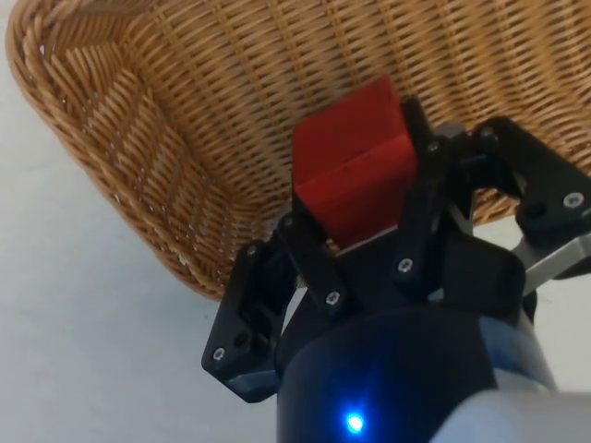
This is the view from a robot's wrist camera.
Input: Do you think the surface at (240, 421) or the surface at (122, 108) is closer to the camera? Reply in plain English.
Output: Of the surface at (240, 421) and the surface at (122, 108), the camera is closer to the surface at (122, 108).
Input: I want to know how far the surface at (230, 148) is from the surface at (46, 28). Give it in centimeters. Reply in plain English.
Output: Between the surface at (230, 148) and the surface at (46, 28), the distance is 11.6cm.
Input: Say the depth of the surface at (574, 361). Give it in centimeters. Reply in plain English.
Output: The photo places the surface at (574, 361) at a depth of 48.1cm.
Input: Please report the distance between the lens and the surface at (438, 121). Give it in centimeters. Reply in plain English.
Output: In camera coordinates, the surface at (438, 121) has a depth of 31.7cm.
Input: From where this photo was taken, how far away is the surface at (55, 34)? Give it in centimeters. Reply in plain English.
Output: The surface at (55, 34) lies at roughly 24.5cm from the camera.
Input: I want the one farther from the camera, the surface at (230, 148) or the surface at (46, 28). Reply in plain English.
Output: Between the surface at (46, 28) and the surface at (230, 148), the one that lies farther from the camera is the surface at (230, 148).
